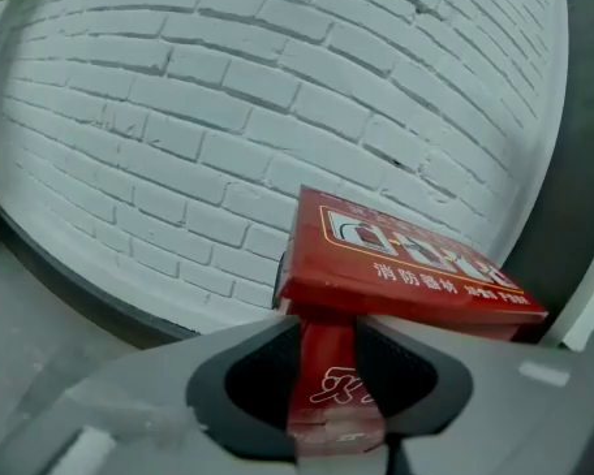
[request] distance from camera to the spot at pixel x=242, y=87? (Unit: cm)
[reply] 24.8 centimeters
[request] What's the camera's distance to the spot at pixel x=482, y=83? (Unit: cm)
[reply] 21.5 centimeters
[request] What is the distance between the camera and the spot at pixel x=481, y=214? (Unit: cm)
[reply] 34.4 centimeters
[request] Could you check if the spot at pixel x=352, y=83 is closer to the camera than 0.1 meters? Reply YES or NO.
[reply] NO
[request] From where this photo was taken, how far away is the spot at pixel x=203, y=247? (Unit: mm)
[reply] 374 millimeters
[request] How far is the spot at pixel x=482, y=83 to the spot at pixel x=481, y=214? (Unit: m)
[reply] 0.291 meters
